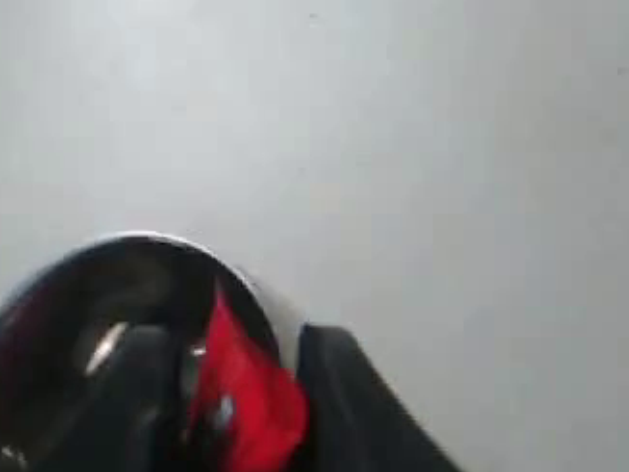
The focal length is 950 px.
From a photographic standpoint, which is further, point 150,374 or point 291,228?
point 291,228

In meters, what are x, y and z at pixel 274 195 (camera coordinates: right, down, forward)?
(-0.012, -0.012, 0.273)

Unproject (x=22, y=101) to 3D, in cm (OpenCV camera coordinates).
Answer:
(-9.5, -4.4, 30.0)

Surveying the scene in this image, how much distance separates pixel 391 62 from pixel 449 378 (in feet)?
0.30

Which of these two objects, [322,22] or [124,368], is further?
[322,22]

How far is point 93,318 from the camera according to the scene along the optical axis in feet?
0.68

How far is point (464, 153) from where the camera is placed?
0.27 meters

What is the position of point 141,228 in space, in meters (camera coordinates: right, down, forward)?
(-0.051, -0.002, 0.277)

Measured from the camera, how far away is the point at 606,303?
24.7 centimetres

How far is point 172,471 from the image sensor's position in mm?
99

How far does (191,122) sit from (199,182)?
0.02 m

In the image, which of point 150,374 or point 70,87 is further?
point 70,87

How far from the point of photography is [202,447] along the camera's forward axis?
103 mm

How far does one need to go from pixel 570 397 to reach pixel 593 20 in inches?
4.16

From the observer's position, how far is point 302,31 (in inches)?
11.33

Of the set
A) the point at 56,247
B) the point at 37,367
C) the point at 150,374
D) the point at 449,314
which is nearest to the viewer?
the point at 150,374

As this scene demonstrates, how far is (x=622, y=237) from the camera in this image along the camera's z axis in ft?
0.82

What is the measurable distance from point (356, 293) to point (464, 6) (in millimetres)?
92

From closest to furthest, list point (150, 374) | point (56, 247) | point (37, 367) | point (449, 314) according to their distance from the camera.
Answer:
point (150, 374), point (37, 367), point (449, 314), point (56, 247)

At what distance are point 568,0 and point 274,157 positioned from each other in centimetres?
9.6

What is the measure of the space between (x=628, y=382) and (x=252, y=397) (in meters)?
0.16

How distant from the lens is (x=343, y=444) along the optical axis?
9.0 centimetres

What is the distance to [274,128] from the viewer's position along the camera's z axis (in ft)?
0.92
